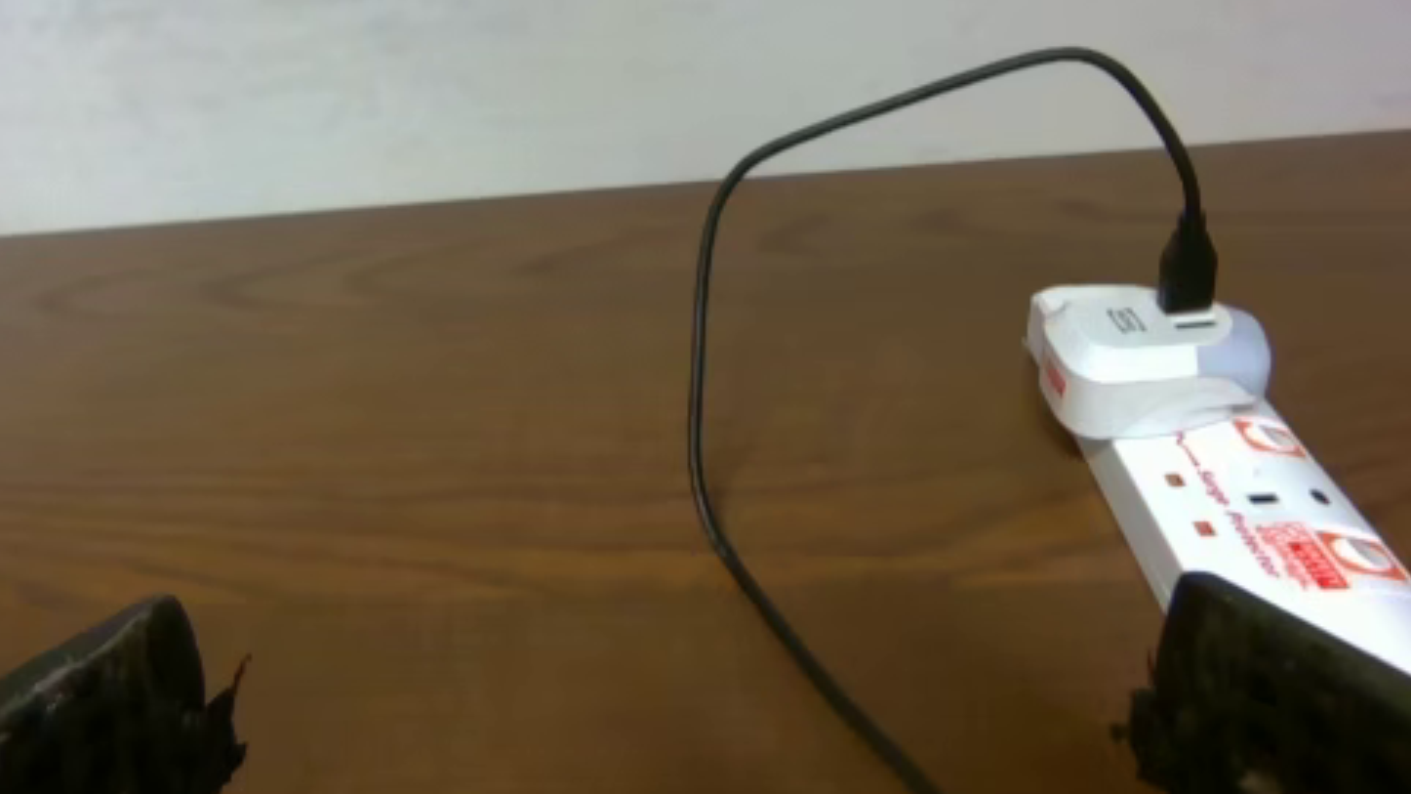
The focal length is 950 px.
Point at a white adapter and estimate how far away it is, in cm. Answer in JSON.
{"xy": [1151, 373], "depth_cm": 31.5}
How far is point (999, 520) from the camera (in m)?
0.33
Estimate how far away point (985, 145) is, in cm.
60.0
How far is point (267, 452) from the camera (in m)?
0.41
